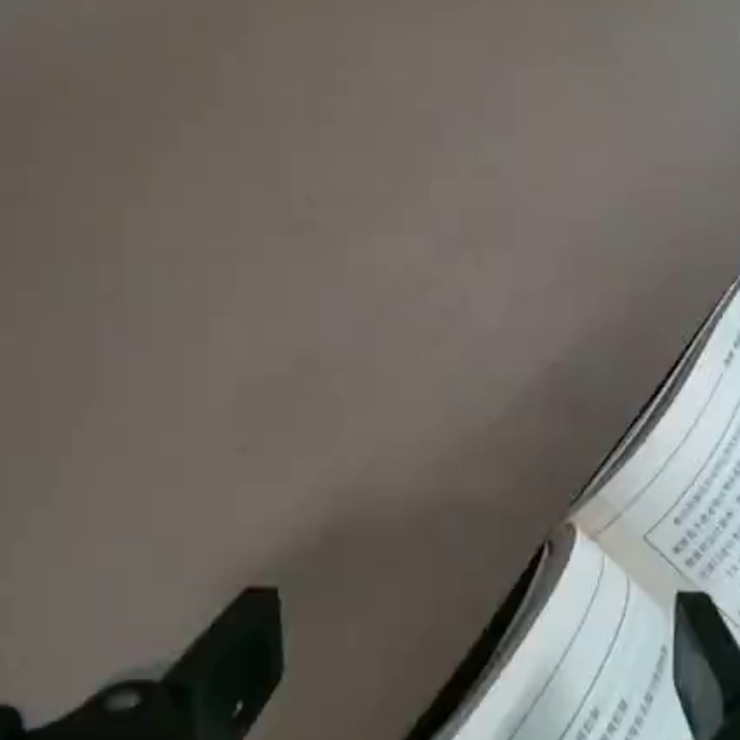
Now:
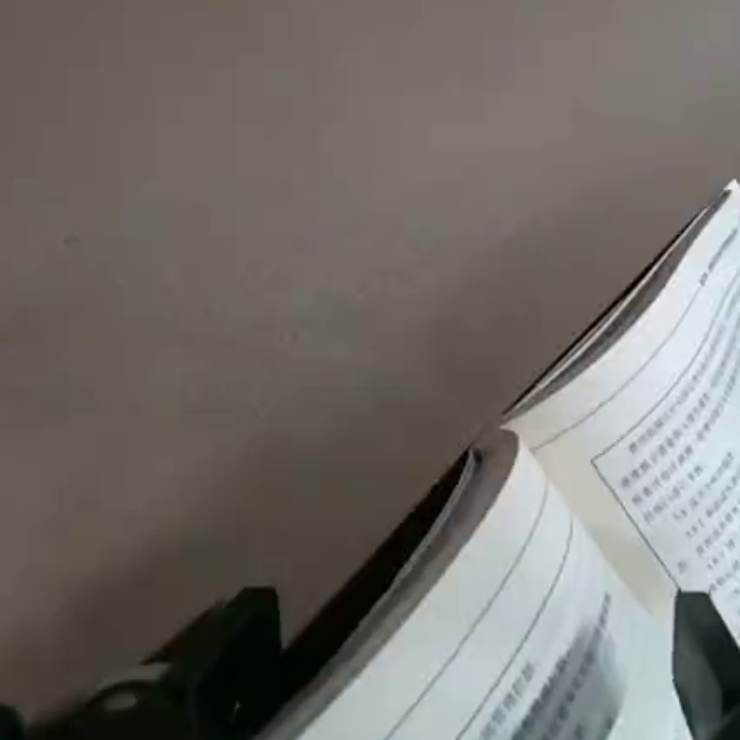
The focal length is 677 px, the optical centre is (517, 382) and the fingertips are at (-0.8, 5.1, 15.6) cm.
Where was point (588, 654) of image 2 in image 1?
[647, 696]
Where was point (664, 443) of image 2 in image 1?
[705, 512]
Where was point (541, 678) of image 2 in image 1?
[606, 718]
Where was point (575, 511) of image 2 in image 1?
[633, 578]
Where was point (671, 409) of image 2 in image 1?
[707, 482]
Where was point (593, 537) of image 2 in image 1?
[650, 596]
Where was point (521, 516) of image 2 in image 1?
[581, 591]
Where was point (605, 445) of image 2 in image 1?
[653, 522]
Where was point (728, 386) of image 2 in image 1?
out of view
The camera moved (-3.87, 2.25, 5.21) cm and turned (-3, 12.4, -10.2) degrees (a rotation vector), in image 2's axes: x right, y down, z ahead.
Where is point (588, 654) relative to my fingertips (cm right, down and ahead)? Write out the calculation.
Match in image 1: (647, 696)
Lens distortion: small
Corrected for the turn = (647, 696) rotated by (3, -12.4, 10.2) degrees = (446, 656)
Disparity in x = 446 - 588 = -142 px
Pixels from centre = 446 - 517 = -71 px
Depth = (focal length · move right - pixels from centre · move ahead) / disparity = (677 · (-3.87) - (-71) · 5.21) / (-142) = (-2619.99 - (-369.91)) / (-142) = -2250.08 / (-142) = 15.8 cm
Right of the camera = (x - centre x) · depth / focal length = (588 - 517) · 15.8 / 677 = 1.7 cm
Down from the camera = (y - centre y) · depth / focal length = (654 - 382) · 15.8 / 677 = 6.3 cm
From the fingertips = (right, down, depth) - fingertips = (1.7, 6.3, 15.8) - (-0.8, 5.1, 15.6) = (2.5, 1.2, 0.2) cm
If I closed now, would that point be between the fingertips? maybe
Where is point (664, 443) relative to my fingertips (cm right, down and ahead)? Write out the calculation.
Match in image 1: (705, 512)
Lens distortion: small
Corrected for the turn = (705, 512) rotated by (3, -12.4, 10.2) degrees = (532, 489)
Disparity in x = 532 - 664 = -132 px
Pixels from centre = 532 - 517 = 15 px
Depth = (focal length · move right - pixels from centre · move ahead) / disparity = (677 · (-3.87) - 15 · 5.21) / (-132) = (-2619.99 - 78.15) / (-132) = -2698.14 / (-132) = 20.4 cm
Right of the camera = (x - centre x) · depth / focal length = (664 - 517) · 20.4 / 677 = 4.4 cm
Down from the camera = (y - centre y) · depth / focal length = (443 - 382) · 20.4 / 677 = 1.8 cm
From the fingertips = (right, down, depth) - fingertips = (4.4, 1.8, 20.4) - (-0.8, 5.1, 15.6) = (5.2, -3.3, 4.8) cm
If I closed now, would that point be between the fingertips? no
